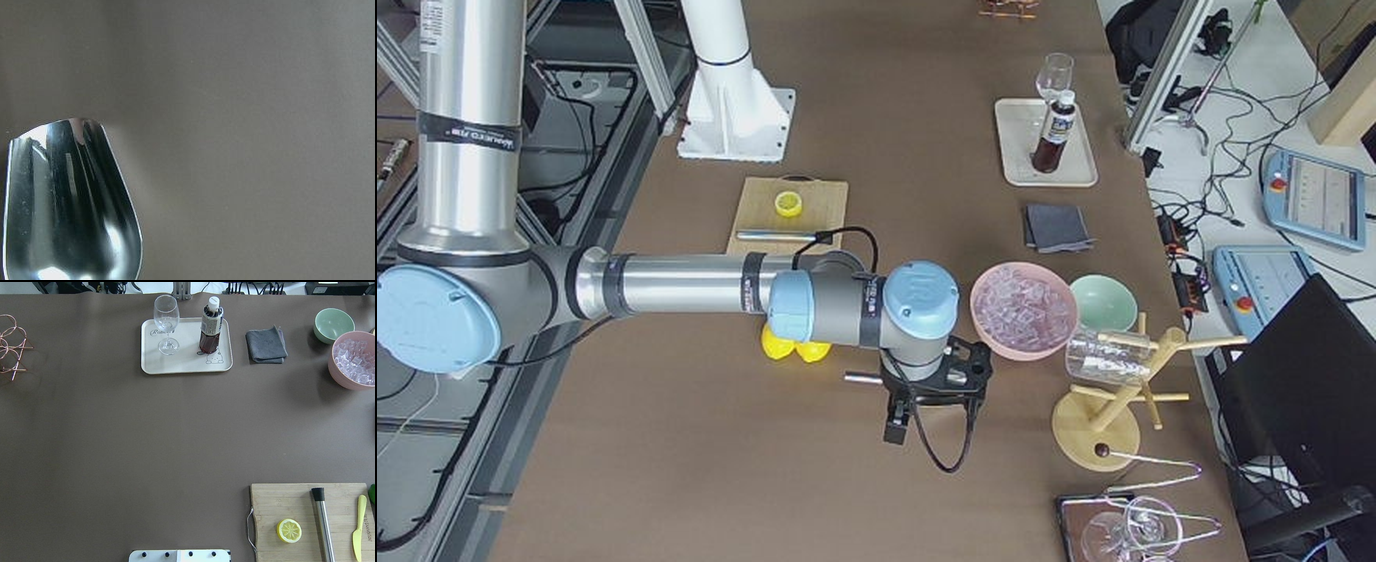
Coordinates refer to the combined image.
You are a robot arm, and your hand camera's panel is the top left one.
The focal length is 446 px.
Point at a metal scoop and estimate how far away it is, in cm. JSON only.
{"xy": [70, 232], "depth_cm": 31.7}
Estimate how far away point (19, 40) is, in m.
0.339
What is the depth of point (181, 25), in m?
0.335
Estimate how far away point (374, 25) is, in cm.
33.0
